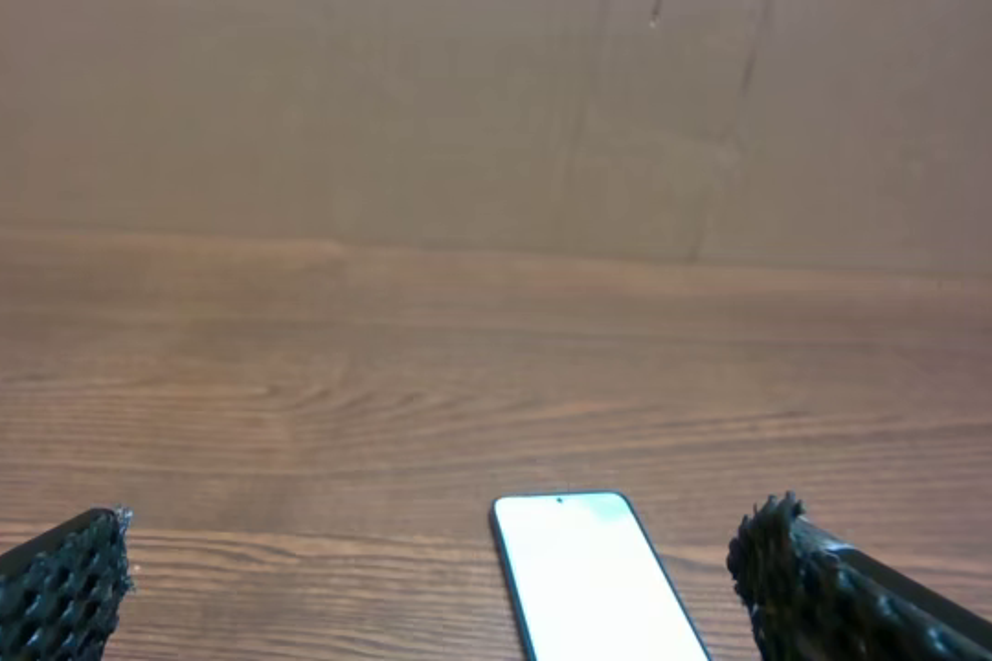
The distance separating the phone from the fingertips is 8.6 inches.
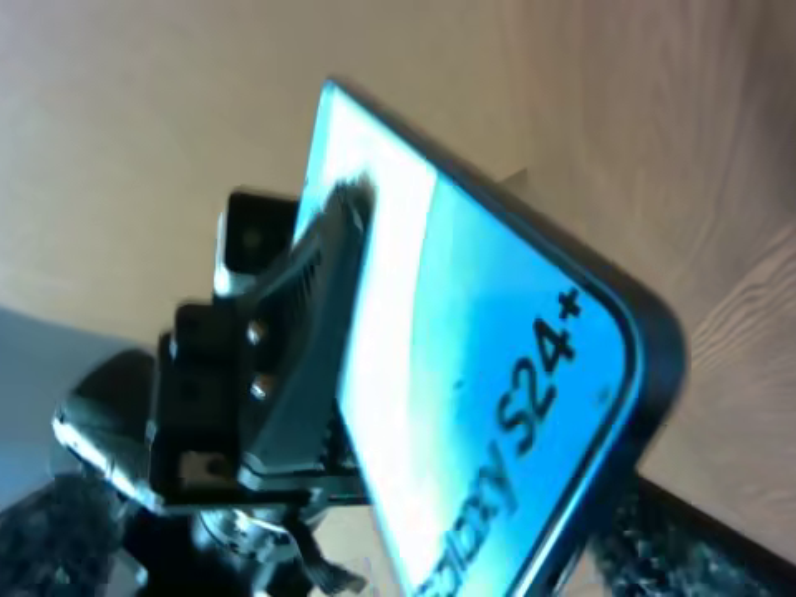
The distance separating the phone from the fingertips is 1.4 inches.
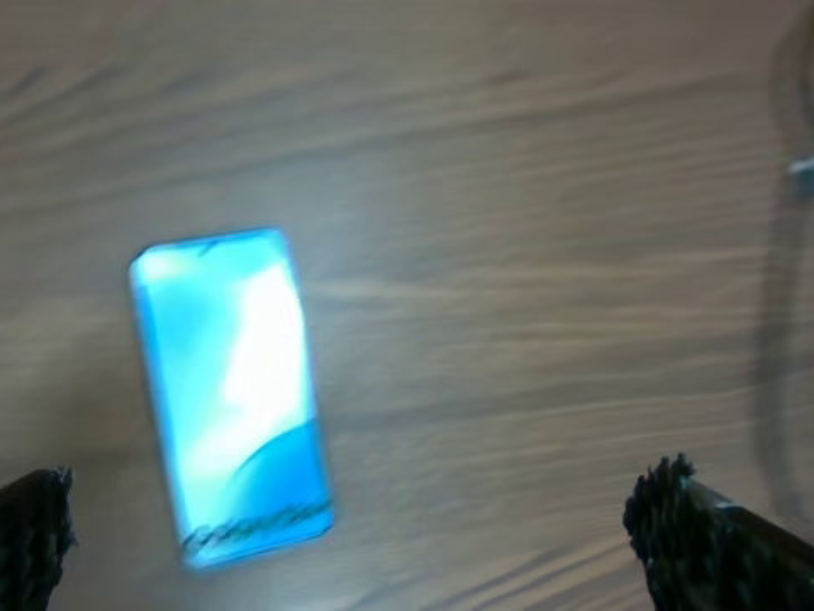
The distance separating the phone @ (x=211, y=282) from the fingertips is 7.9 inches.
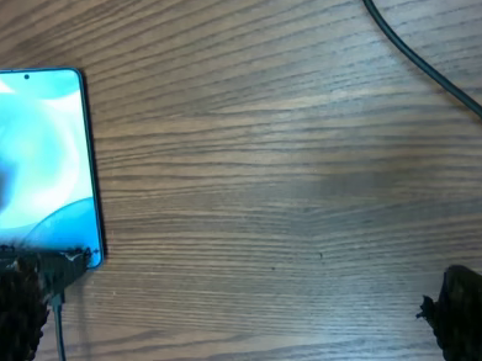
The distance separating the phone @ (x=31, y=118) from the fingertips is 11.2 inches.
